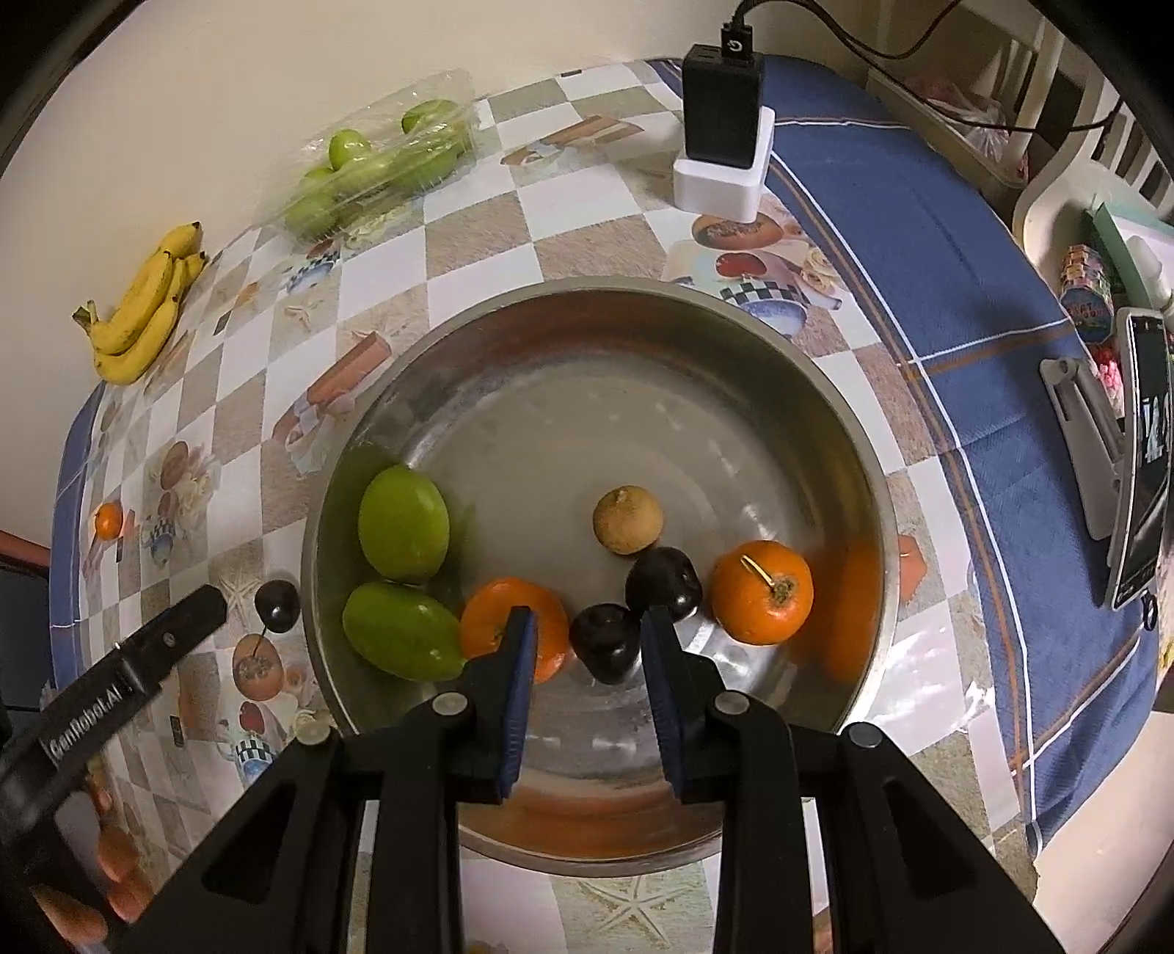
Prompt: To get to the dark fruit at 605,634, must the large green fruit at 397,627 move right or left in the picture?
Response: Right.

Prompt: Given that the large green fruit at 397,627 won't move, must the brown fruit at 629,518 go left or right to reach it?
Response: Left.

Prompt: With the large green fruit at 397,627 as the fixed target, is the metal bowl at 560,392 moved down or up in the image?
Response: Down.

